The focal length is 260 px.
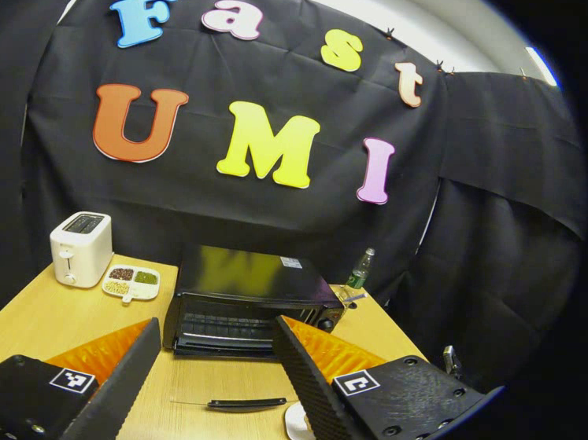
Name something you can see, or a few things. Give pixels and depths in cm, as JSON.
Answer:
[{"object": "bottle", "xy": [360, 269], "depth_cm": 76.3}, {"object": "white toaster", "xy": [82, 248], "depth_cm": 38.1}, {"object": "oven", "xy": [242, 297], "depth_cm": 36.9}, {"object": "divided snack dish", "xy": [130, 283], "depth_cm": 48.6}]

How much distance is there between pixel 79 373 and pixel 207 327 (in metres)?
0.42

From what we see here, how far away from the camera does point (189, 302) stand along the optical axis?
33.9 cm

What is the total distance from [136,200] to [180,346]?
1.674 ft

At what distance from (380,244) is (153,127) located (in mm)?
977

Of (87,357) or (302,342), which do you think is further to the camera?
(302,342)

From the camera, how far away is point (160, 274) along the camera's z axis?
0.59 metres

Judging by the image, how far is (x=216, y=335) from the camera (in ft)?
1.34

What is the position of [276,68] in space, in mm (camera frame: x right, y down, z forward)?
(-19, -555, 683)

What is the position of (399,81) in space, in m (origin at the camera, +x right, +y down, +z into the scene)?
(0.494, -0.634, 0.841)

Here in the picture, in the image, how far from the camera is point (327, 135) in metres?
0.83

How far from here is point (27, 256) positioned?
0.47 metres

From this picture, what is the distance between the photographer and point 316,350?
10.7 cm

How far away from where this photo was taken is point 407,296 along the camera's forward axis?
1057 mm

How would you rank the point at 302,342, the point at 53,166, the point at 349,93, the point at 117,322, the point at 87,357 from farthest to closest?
the point at 349,93 > the point at 53,166 > the point at 117,322 > the point at 302,342 > the point at 87,357

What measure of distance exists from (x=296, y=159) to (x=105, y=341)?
794 millimetres

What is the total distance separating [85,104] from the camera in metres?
0.47

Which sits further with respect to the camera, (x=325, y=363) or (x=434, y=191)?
(x=434, y=191)
